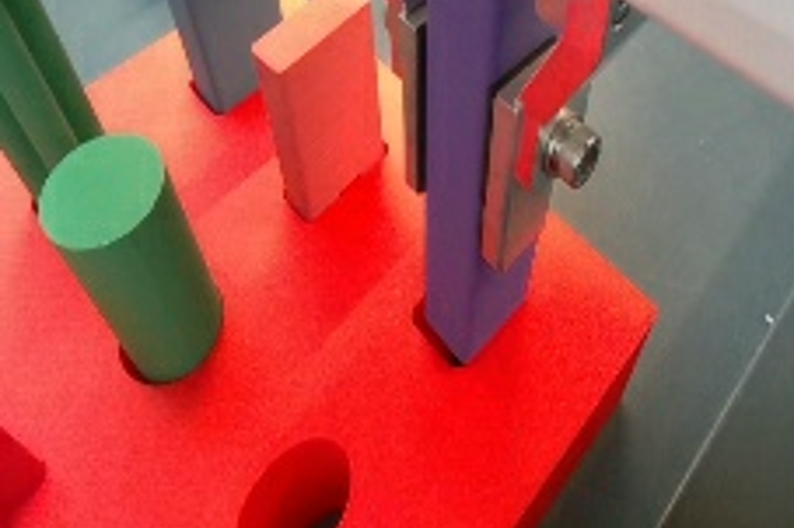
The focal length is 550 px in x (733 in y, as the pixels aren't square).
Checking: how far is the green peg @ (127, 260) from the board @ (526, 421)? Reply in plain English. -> Just about 11.8 cm.
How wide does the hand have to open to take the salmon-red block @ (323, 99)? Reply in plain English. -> It measures about 4.0 cm.
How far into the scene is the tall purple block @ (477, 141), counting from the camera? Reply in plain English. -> Around 12.6 cm.
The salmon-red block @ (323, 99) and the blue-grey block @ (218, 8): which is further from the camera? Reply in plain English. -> The blue-grey block is deeper.
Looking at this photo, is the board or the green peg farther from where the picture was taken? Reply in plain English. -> Probably the board.
